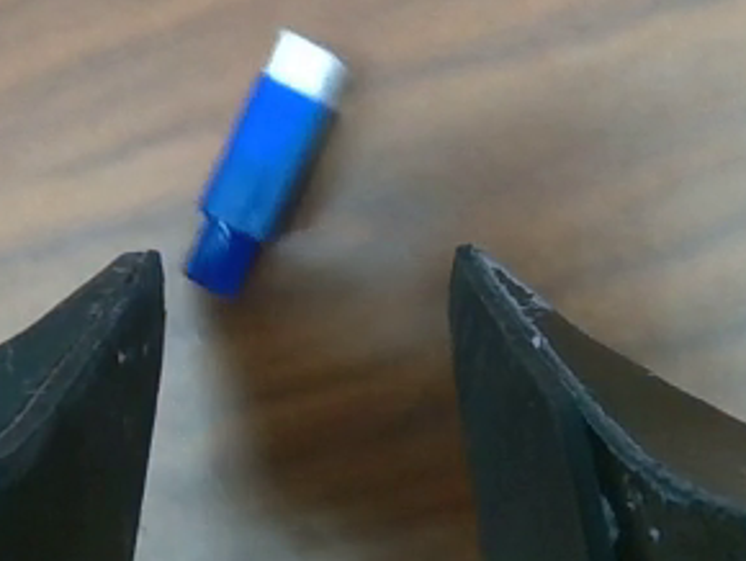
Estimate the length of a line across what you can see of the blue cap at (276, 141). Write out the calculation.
Physical size ~ 4.0 cm
Edges: (210, 288), (320, 47)
Size in the image = sqrt((320 - 210)**2 + (288 - 47)**2) = 265 px
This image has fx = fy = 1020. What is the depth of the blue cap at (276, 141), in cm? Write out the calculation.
Distance = focal length * physical size / size in the image = 1020 * 4.0 / 265 = 15.4 cm
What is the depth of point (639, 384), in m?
0.097
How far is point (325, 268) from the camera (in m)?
0.157
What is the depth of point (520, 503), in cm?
9.9
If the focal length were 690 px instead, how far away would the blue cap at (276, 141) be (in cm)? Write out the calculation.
Distance = focal length * physical size / size in the image = 690 * 4.0 / 265 = 10.4 cm
